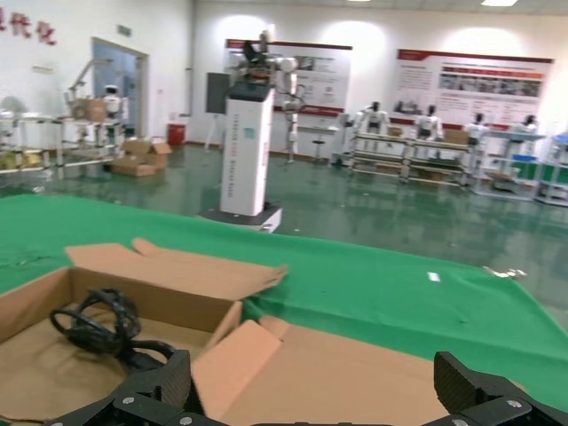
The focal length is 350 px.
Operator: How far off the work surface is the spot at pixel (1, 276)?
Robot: Around 0.0 centimeters
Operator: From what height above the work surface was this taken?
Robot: Around 27.1 centimeters
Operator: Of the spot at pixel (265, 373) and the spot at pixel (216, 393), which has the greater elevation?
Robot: The spot at pixel (216, 393)
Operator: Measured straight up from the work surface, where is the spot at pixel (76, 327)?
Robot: Around 2.7 centimeters
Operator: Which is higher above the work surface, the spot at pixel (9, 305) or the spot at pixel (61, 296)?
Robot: The spot at pixel (9, 305)
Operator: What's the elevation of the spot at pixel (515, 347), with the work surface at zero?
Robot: Around 0.0 centimeters
